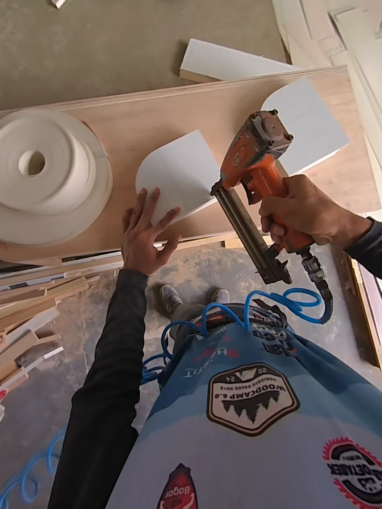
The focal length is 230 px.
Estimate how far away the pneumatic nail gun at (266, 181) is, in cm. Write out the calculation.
Edges: (252, 113), (289, 284)
Real size ≈ 29.0 cm
Size in the image = √((289 − 252)² + (284 − 113)²) = 175 px
Distance = focal length × real size ÷ size in the image = 230 × 29.0 ÷ 175 = 38.1 cm
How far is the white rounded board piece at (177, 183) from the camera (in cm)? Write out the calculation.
Edges: (136, 192), (212, 155)
Real size ≈ 17.4 cm
Size in the image = √((212 − 136)² + (192 − 155)²) = 85 px
Distance = focal length × real size ÷ size in the image = 230 × 17.4 ÷ 85 = 47.1 cm
